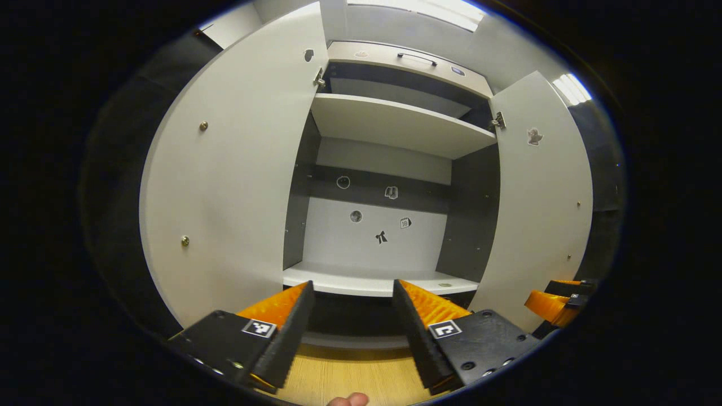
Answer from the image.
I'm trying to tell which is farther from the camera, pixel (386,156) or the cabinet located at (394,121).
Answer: Pixel (386,156)
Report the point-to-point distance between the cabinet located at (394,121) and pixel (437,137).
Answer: 11.9 cm
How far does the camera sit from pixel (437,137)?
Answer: 38.0 cm
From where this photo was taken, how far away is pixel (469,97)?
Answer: 32.1 cm
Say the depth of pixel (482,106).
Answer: 32.4 cm
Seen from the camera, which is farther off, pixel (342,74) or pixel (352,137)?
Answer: Pixel (352,137)
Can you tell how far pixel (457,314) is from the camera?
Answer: 7.6 cm
